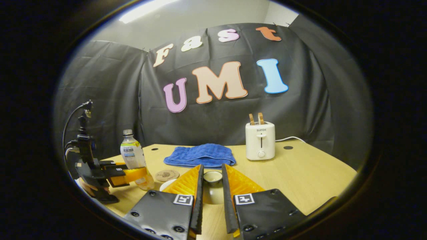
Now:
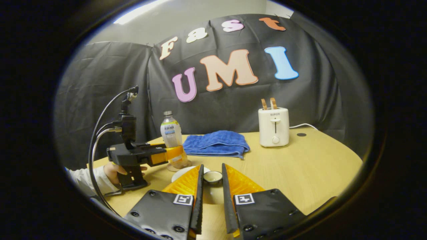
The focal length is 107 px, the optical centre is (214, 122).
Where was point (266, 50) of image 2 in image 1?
[258, 62]
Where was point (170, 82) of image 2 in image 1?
[162, 91]
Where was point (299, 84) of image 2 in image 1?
[288, 98]
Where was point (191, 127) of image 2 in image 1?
[180, 138]
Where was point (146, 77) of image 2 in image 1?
[138, 84]
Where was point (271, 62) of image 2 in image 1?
[261, 75]
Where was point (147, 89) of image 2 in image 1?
[138, 96]
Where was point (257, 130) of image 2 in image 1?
[244, 143]
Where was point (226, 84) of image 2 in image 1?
[215, 97]
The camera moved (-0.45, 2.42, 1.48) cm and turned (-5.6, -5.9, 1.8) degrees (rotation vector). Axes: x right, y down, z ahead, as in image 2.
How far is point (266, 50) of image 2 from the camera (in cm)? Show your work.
In image 1: (258, 62)
Lens distortion: too large to triangulate
Depth ≈ 53.0 cm
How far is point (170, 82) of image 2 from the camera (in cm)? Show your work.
In image 1: (162, 91)
Lens distortion: too large to triangulate
Depth ≈ 95.7 cm
